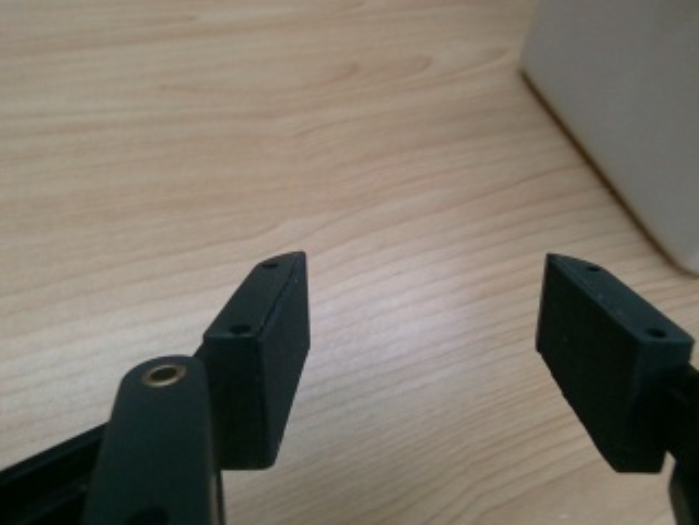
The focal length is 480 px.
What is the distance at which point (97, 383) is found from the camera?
5.96 inches

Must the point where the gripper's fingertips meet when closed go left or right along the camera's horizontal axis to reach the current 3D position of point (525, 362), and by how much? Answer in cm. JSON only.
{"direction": "right", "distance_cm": 4.6}

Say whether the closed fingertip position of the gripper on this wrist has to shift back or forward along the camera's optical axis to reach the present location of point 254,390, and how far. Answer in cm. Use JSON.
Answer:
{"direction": "back", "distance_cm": 3.9}

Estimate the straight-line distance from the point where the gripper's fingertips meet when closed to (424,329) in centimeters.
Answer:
6.0

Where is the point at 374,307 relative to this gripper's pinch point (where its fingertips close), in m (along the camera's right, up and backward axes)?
(-0.008, -0.009, -0.060)

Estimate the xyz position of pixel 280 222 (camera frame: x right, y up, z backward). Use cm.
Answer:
(-2.7, 1.6, -19.1)

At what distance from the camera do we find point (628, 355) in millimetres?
69

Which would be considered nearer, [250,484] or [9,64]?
[250,484]

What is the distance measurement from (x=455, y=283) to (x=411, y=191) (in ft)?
0.158

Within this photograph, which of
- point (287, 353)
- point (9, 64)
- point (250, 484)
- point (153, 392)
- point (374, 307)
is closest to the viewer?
point (153, 392)

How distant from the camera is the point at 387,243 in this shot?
7.43 inches

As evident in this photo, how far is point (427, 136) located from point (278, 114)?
2.79 inches

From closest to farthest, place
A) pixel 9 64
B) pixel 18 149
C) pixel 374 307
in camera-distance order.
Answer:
pixel 374 307 < pixel 18 149 < pixel 9 64

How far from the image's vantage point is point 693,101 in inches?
6.27

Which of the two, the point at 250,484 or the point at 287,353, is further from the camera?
the point at 250,484

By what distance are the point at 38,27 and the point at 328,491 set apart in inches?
10.31

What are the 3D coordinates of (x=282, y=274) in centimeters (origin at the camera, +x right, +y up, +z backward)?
(-1.3, -0.2, -9.2)

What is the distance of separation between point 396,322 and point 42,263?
4.98 inches

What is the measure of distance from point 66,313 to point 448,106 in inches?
7.50

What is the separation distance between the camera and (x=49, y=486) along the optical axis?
63 mm

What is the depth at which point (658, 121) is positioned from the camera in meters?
0.175

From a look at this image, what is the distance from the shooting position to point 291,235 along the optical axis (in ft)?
0.615

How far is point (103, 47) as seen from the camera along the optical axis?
0.798 feet

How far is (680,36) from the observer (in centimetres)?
15.8

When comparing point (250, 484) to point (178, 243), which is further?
point (178, 243)

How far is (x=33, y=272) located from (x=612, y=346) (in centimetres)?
18.1

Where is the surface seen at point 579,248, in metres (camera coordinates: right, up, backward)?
(0.097, 0.006, -0.194)
